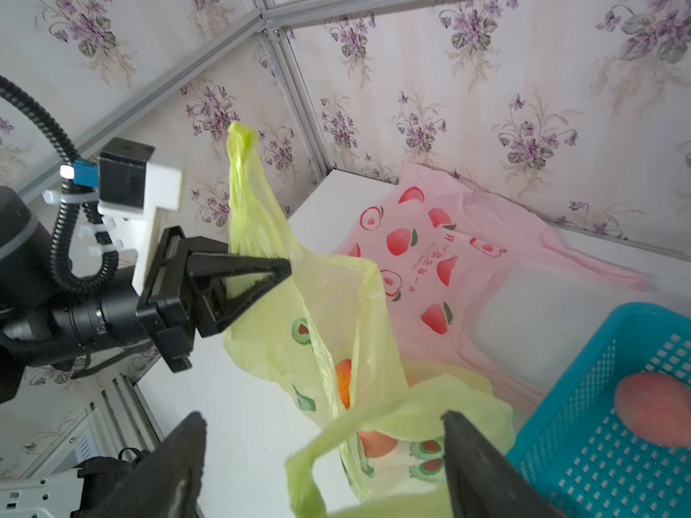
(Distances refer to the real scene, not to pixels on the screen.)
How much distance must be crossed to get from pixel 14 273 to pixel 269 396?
441 mm

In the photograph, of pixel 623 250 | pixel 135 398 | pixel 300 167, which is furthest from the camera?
pixel 300 167

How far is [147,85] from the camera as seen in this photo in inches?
21.47

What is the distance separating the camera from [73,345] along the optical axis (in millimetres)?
210

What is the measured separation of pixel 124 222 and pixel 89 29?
507 millimetres

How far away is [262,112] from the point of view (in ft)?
2.457

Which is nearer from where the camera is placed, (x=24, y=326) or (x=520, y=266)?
(x=24, y=326)

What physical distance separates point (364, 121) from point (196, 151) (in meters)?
0.392

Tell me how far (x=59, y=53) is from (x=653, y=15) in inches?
32.03

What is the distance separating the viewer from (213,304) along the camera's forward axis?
0.769 feet

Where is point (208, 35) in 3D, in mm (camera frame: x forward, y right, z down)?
(596, -277, -419)

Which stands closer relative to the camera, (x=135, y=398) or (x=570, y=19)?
(x=570, y=19)

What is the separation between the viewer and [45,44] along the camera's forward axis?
17.05 inches

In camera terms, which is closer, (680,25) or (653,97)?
(680,25)

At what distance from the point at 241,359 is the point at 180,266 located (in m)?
0.129

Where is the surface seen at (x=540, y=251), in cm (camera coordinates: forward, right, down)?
(57.5, 33.5, -1.3)

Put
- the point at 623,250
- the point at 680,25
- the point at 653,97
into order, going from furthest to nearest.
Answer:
1. the point at 623,250
2. the point at 653,97
3. the point at 680,25

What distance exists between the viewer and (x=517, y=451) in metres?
0.332

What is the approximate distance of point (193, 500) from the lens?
0.276 ft

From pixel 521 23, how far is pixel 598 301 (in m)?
0.394

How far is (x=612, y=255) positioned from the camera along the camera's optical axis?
1.774 feet

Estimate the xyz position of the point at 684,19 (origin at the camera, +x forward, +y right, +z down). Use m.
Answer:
(0.382, 0.382, -0.254)

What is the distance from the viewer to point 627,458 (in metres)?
0.391
